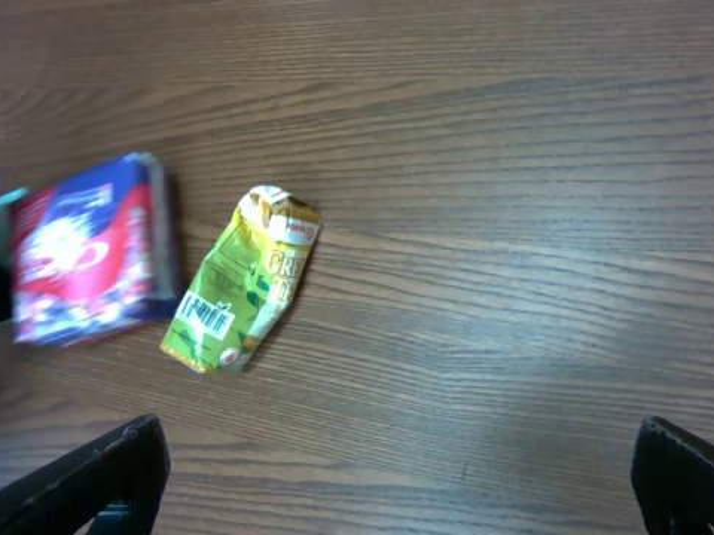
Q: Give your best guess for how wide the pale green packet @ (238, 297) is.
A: approximately 6.4 cm
